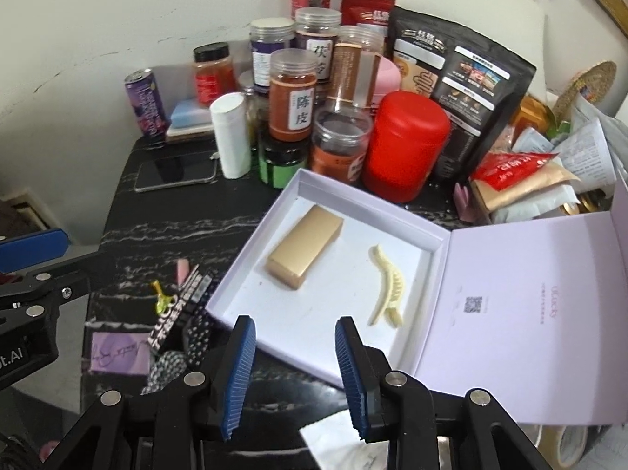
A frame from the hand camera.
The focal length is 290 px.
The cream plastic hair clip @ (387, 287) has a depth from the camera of 35 centimeters.
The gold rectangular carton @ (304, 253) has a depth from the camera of 33 centimeters.
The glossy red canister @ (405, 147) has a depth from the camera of 33 centimeters.
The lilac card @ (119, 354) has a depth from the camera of 28 centimeters.
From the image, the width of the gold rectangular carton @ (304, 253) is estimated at 5 centimeters.
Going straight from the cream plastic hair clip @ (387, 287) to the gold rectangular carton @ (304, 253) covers 12 centimeters.
